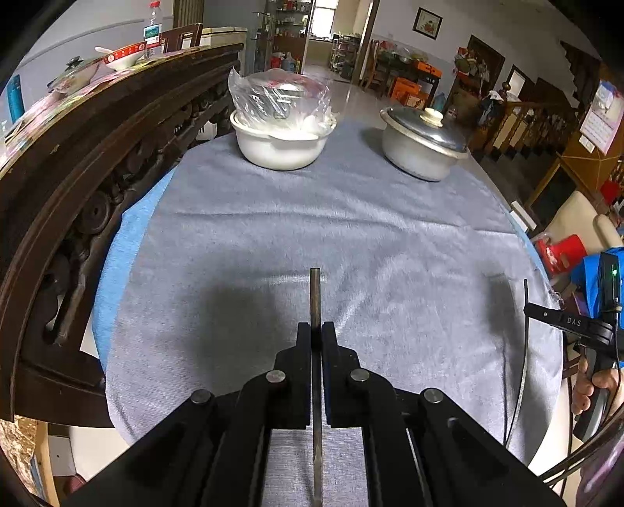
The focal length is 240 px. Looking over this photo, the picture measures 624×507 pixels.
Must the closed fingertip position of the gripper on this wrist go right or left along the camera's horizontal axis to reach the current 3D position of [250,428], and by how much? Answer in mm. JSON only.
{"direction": "left", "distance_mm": 17}

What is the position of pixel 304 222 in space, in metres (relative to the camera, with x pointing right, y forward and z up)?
(-0.010, 0.324, 0.062)

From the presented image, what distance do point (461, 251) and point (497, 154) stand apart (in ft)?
10.221

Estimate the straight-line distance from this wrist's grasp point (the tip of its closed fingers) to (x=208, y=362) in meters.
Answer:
0.138

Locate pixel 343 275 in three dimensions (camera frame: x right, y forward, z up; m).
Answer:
(0.038, 0.286, -0.010)

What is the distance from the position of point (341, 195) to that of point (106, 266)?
1.197 ft

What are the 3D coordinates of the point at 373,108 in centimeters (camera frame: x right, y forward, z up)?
(79.9, 253.3, 206.3)

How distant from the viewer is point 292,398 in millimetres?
74

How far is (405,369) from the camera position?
23.1cm

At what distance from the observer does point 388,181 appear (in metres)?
0.420

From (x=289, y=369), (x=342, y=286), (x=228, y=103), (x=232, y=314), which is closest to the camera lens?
(x=289, y=369)

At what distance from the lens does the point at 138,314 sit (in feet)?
0.698

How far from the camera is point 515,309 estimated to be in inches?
11.82

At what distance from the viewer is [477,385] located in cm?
22.4

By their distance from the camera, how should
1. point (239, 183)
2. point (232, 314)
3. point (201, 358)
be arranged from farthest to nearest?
point (239, 183)
point (232, 314)
point (201, 358)

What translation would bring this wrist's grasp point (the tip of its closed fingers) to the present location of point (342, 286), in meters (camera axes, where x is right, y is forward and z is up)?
(0.037, 0.147, 0.013)

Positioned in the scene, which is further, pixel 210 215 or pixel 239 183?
pixel 239 183

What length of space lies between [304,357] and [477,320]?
30.7 cm

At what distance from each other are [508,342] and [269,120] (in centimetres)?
49.3

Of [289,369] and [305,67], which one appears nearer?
[289,369]

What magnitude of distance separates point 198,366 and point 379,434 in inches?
8.03

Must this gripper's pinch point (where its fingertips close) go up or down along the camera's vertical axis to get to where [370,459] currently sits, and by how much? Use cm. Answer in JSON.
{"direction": "down", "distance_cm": 1.7}

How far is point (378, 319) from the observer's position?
260 mm

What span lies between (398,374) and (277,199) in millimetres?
284

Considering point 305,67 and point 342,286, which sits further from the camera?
point 305,67

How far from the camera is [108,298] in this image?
0.209m

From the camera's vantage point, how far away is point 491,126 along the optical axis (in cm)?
197.3
